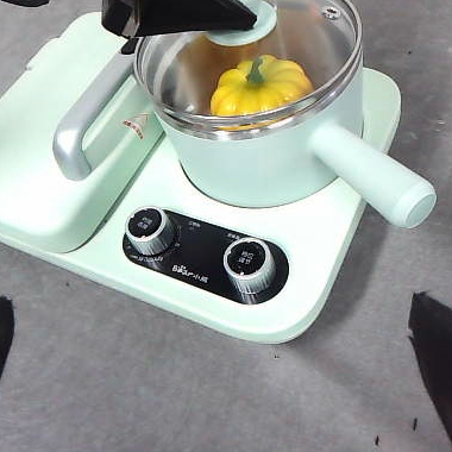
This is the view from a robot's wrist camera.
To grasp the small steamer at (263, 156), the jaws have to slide right.
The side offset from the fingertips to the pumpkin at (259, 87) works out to 4 centimeters right.
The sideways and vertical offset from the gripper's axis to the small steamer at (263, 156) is 3 centimeters right and 4 centimeters down.
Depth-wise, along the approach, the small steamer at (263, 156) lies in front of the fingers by 23 centimeters.
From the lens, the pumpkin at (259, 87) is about 40 centimeters away.
